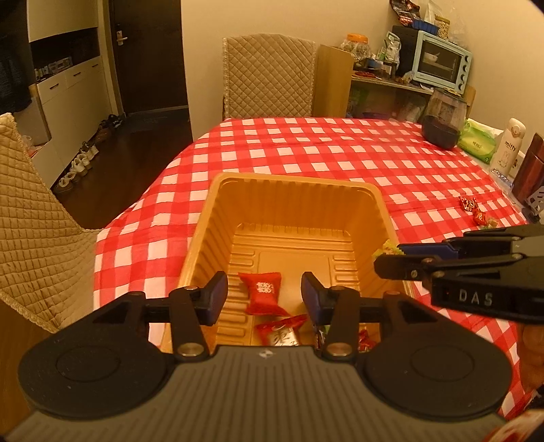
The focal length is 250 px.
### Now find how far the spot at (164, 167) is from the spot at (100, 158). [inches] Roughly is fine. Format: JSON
{"estimate_in": 31}

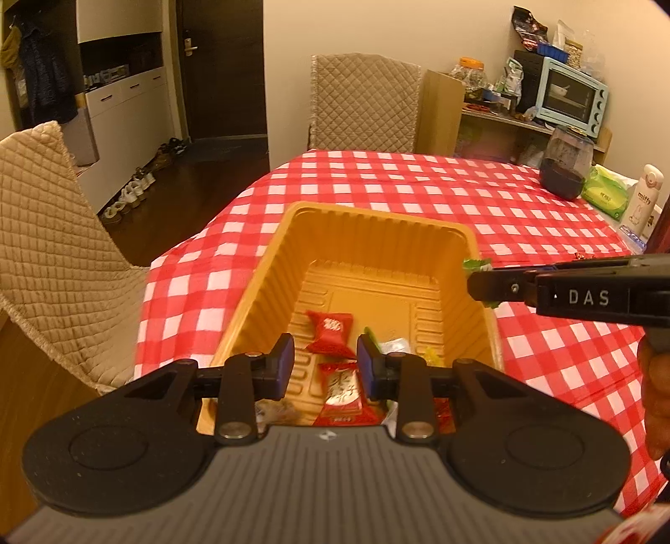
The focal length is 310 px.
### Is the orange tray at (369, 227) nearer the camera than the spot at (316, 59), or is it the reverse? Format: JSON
{"estimate": "orange tray at (369, 227)"}

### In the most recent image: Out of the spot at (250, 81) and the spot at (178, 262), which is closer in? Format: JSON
{"estimate": "spot at (178, 262)"}

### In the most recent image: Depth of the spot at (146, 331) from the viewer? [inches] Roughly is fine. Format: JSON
{"estimate_in": 13}

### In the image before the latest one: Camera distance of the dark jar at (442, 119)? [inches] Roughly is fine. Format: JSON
{"estimate_in": 21}

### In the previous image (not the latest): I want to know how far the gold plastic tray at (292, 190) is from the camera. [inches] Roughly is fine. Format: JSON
{"estimate_in": 13}

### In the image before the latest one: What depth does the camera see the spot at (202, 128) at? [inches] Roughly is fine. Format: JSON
{"estimate_in": 56}

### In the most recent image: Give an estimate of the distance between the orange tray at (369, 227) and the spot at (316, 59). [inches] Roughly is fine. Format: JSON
{"estimate_in": 38}

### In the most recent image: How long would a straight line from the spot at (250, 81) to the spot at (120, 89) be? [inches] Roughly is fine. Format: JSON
{"estimate_in": 49}

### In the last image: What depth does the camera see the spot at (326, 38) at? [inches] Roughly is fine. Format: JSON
{"estimate_in": 44}

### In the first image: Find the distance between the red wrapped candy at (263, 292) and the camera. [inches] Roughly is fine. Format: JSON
{"estimate_in": 9}

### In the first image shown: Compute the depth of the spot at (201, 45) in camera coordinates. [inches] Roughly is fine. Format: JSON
{"estimate_in": 43}

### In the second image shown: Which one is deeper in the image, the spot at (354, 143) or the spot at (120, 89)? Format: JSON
{"estimate": "spot at (120, 89)"}

